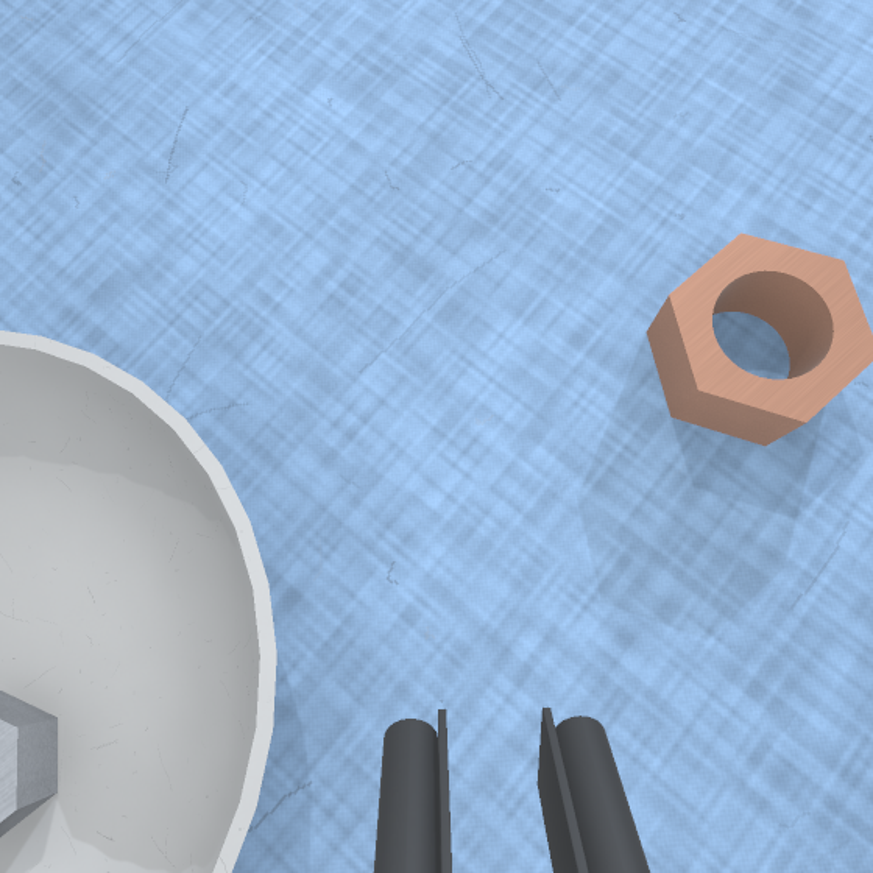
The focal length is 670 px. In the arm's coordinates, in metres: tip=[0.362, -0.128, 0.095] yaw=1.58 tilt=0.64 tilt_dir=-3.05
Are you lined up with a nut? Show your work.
Nut: pixel (791, 307)
Going straight down, the gripper lands at: (486, 702)
Gap right in the image ≈ 0.073 m
Gap up in the image ≈ 0.085 m
Image right, in the arm's axes = (cos(yaw), sin(yaw)) = (cos(1.58), sin(1.58)) = (-0.009, 1.000)
Image up, in the arm's axes = (-sin(yaw), cos(yaw)) = (-1.000, -0.009)
Move = gap right × image right + gap up × image up = 0.073 × (-0.009, 1.000) + 0.085 × (-1.000, -0.009) = (-0.086, 0.072) m
Target = tip + move = (0.362, -0.128) + (-0.086, 0.072) = (0.276, -0.056) m
Length of the move = √((-0.086)² + 0.072²) = 0.112 m
Lined up (within 0.02 m)? 0.112 ≥ 0.02, so no
